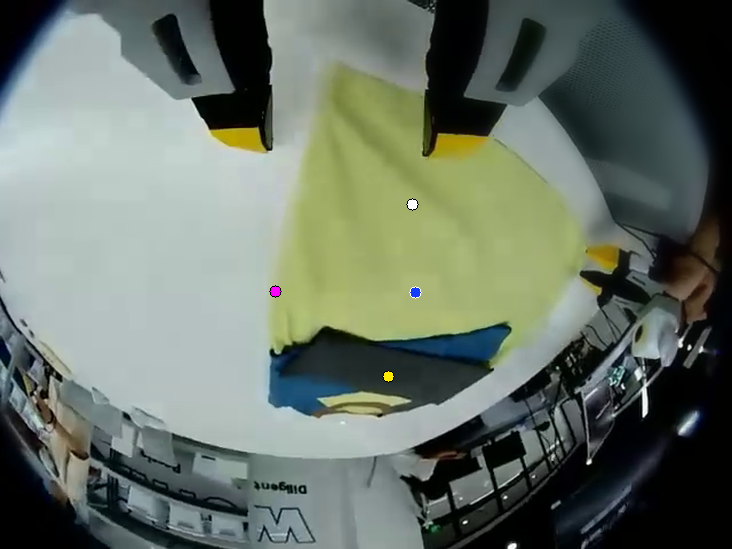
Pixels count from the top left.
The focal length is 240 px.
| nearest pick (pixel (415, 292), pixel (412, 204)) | pixel (412, 204) |
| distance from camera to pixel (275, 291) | 182 mm |
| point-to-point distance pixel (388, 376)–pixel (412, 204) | 228 mm |
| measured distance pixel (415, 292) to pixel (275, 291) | 116 mm |
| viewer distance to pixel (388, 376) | 285 mm |
